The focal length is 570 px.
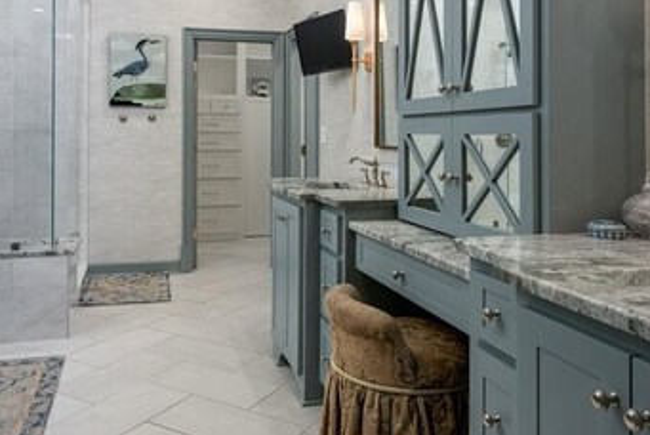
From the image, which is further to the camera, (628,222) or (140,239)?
(140,239)

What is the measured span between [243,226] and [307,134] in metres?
2.84

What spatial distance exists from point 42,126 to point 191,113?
5.05ft

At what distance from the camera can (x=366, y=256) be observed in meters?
2.36

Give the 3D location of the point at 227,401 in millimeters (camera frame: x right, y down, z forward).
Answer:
(-478, 875, 2833)

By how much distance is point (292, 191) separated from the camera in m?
2.86

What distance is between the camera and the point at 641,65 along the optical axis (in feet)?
5.61

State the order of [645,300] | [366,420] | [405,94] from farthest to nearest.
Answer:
[405,94] > [366,420] > [645,300]

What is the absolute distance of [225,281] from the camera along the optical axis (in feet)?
17.1

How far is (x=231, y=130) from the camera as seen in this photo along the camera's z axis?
7.29m

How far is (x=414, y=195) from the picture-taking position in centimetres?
242

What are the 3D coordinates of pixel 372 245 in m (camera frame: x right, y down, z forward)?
(0.18, 0.10, 2.30)

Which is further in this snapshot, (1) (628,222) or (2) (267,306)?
(2) (267,306)

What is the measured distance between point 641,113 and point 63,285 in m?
3.26

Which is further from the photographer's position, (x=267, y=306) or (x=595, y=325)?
(x=267, y=306)

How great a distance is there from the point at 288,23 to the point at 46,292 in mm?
3401

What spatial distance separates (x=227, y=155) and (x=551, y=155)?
604 centimetres

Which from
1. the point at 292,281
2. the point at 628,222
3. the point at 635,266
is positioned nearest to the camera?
the point at 635,266

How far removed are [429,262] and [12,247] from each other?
3.00 meters

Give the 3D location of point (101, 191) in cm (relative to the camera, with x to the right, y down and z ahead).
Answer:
(-209, -25, 520)

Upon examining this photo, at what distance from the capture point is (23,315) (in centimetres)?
351

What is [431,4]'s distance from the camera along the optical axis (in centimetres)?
222

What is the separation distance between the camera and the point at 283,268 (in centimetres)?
311
